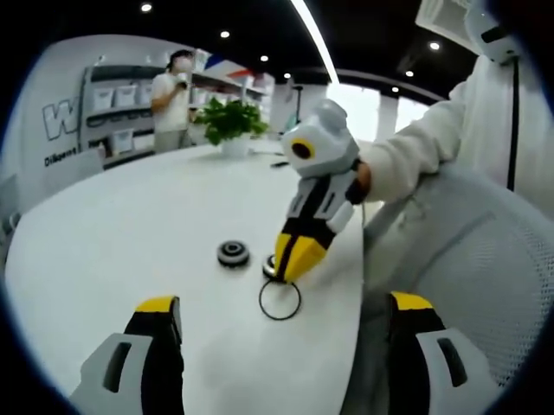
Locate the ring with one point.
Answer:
(279, 299)

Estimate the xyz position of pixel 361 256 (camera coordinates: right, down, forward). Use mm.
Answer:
(125, 70, 262)

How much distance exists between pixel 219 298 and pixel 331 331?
0.12 metres

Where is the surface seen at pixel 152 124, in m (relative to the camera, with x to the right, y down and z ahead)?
(-1.856, -1.255, 1.970)

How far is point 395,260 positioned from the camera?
0.24 metres

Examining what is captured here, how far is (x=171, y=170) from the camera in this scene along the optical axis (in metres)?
0.61

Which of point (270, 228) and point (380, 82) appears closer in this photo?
point (270, 228)

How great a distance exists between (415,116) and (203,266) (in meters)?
5.47

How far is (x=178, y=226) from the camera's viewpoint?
28.8 cm

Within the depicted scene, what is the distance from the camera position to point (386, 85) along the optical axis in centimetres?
336.6

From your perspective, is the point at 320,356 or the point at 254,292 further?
the point at 254,292

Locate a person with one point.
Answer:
[177,96]

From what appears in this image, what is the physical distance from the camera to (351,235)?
313 mm

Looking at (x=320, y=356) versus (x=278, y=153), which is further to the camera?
(x=278, y=153)

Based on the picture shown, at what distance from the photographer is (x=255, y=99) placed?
3510 mm

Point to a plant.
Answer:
(229, 117)

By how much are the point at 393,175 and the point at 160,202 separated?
46.6cm

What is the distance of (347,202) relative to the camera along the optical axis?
17.2 centimetres

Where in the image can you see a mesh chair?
(467, 260)

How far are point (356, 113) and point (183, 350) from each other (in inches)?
200.74

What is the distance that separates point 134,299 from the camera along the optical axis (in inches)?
5.64
